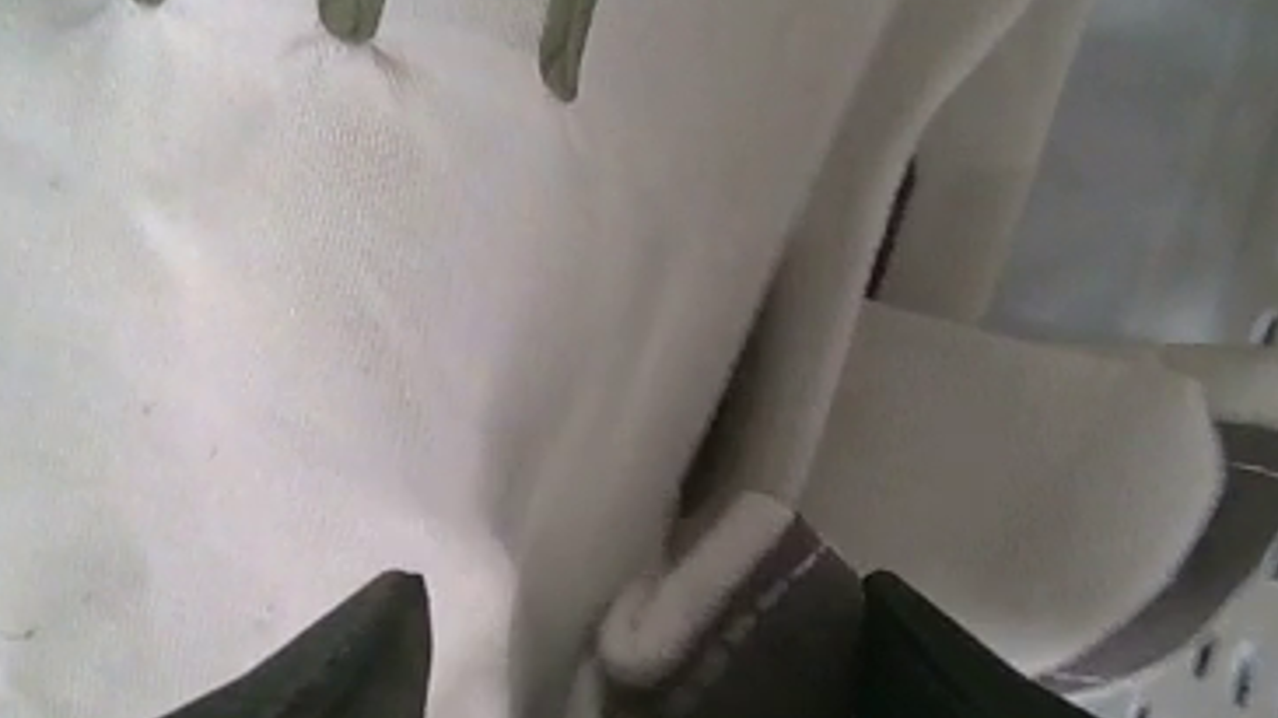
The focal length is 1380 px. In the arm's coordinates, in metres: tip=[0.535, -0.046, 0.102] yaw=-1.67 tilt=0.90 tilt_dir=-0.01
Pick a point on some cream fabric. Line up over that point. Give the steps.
Cream fabric: pixel (215, 316)
Going straight down, the gripper lands at: (641, 602)
Error right in the image: about -0.055 m
Error up in the image: about 0.033 m
Image right, in the arm's axes = (cos(yaw), sin(yaw)) = (cos(-1.67), sin(-1.67)) = (-0.099, -0.995)
Image up, in the arm's axes = (-sin(yaw), cos(yaw)) = (0.995, -0.099)
Move = error right * image right + error up * image up = -0.055 * (-0.099, -0.995) + 0.033 * (0.995, -0.099) = (0.038, 0.051) m
Goal = tip + move = (0.535, -0.046) + (0.038, 0.051) = (0.573, 0.005) m
Distance to move = sqrt(0.038^2 + 0.051^2) = 0.064 m
Lined up before the move (within 0.02 m)? 0.064 >= 0.02, so no
